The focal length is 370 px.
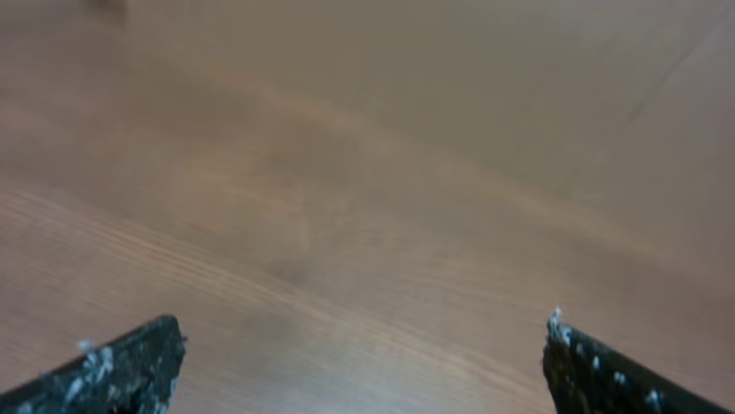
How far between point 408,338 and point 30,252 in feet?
1.109

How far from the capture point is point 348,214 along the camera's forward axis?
469mm

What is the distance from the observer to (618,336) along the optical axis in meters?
0.463

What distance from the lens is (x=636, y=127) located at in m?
0.572

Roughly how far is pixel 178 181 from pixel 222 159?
0.067 meters

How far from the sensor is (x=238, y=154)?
0.486 m

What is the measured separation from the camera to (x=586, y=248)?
1.925 ft

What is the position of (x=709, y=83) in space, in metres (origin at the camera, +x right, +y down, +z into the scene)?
(0.478, -0.174, 0.519)

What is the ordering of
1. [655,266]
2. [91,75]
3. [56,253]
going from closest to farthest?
[56,253], [91,75], [655,266]

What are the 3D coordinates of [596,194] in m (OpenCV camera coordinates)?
(0.400, -0.022, 0.650)

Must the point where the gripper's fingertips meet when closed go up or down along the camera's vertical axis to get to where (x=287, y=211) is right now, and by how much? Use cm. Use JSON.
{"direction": "up", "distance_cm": 3.0}

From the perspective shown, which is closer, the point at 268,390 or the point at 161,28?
the point at 268,390

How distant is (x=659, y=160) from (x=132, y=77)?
82.2 cm

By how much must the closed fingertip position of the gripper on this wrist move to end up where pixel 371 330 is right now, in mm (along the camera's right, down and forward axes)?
(4, 84, 263)

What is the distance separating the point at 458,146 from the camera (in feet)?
2.123

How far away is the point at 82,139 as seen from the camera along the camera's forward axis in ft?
1.374

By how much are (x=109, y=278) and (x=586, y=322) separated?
0.519 metres

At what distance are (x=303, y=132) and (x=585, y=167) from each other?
1.540ft

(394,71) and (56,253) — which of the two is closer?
(56,253)

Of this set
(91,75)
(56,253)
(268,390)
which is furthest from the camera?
(91,75)

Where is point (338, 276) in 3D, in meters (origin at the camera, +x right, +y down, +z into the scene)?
(-0.032, 0.073, 0.393)

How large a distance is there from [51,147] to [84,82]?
0.148m

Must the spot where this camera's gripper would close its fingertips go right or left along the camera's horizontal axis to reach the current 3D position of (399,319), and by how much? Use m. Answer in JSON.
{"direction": "right", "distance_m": 0.032}

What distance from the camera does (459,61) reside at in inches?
22.26

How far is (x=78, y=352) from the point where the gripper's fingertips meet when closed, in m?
0.280

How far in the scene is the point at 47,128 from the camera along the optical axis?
0.416 metres

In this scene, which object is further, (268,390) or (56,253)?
(56,253)
